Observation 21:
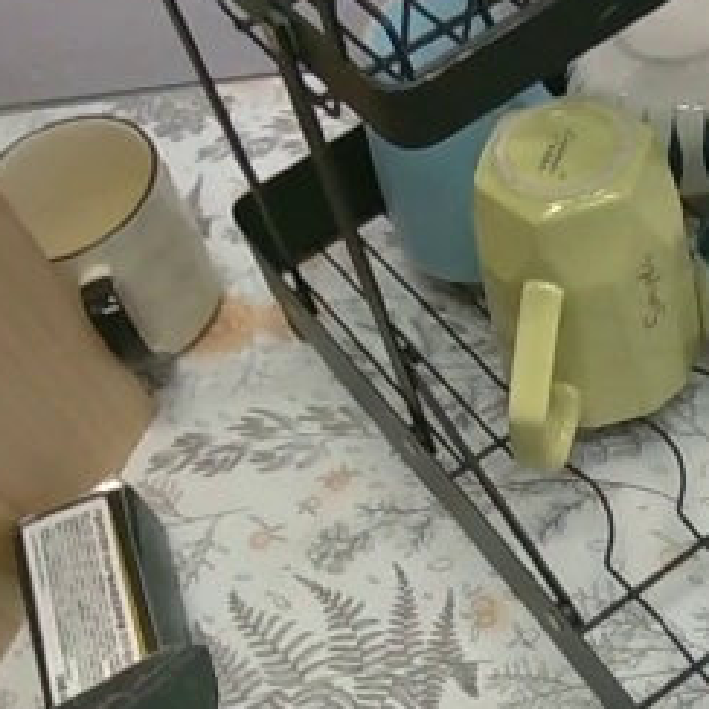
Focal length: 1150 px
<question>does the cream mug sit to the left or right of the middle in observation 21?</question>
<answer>left</answer>
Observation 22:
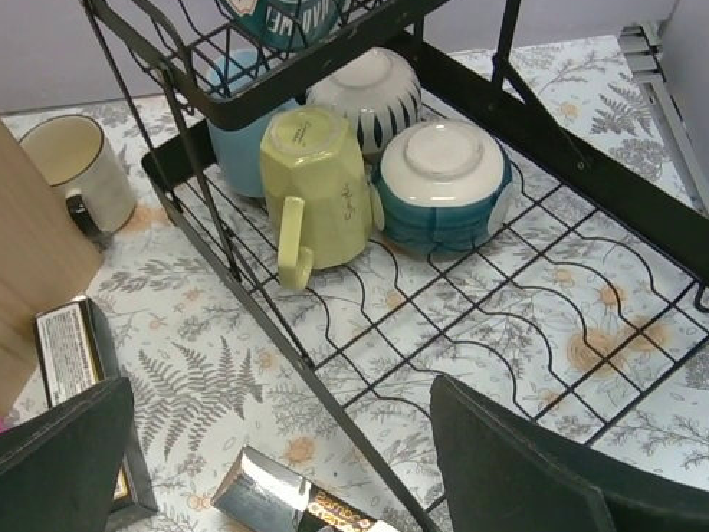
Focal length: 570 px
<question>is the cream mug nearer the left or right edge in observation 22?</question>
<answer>left</answer>
